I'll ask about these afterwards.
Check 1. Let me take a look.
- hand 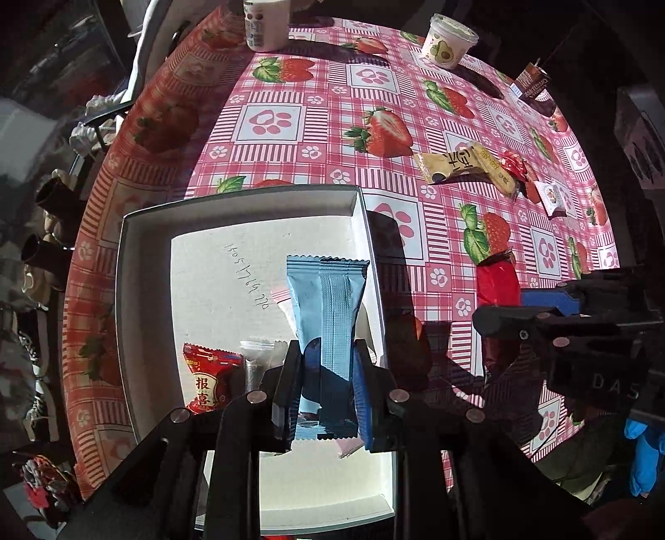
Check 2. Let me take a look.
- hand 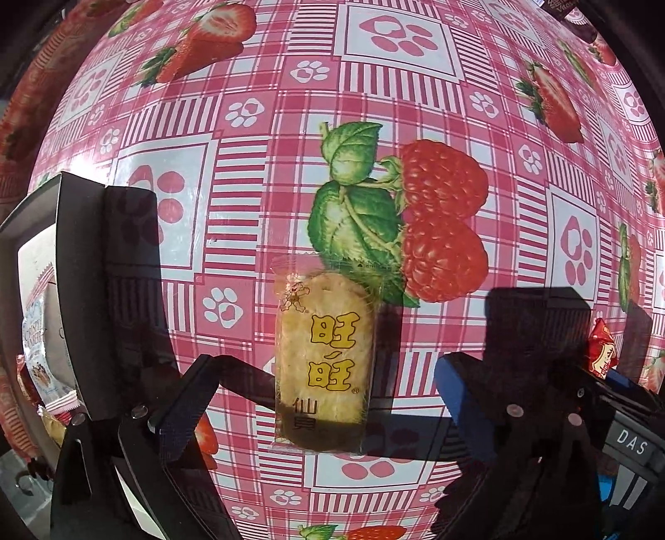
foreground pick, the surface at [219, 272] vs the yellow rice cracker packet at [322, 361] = yellow rice cracker packet at [322, 361]
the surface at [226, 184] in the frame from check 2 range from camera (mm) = 98
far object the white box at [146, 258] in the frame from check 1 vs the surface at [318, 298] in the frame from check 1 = white box at [146, 258] in the frame from check 1
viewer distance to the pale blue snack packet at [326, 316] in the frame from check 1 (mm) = 105
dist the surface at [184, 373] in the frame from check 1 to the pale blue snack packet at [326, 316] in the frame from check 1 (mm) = 156
